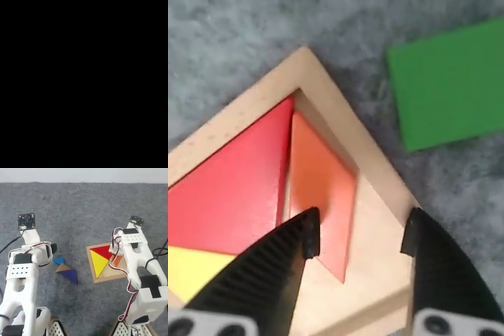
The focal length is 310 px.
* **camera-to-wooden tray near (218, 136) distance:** 118 mm
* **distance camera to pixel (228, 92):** 120 mm
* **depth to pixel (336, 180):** 122 mm
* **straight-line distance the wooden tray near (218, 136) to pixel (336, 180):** 47 mm
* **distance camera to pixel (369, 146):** 115 mm
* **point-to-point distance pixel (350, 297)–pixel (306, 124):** 85 mm
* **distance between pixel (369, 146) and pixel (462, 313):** 61 mm
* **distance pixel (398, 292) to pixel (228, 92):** 113 mm
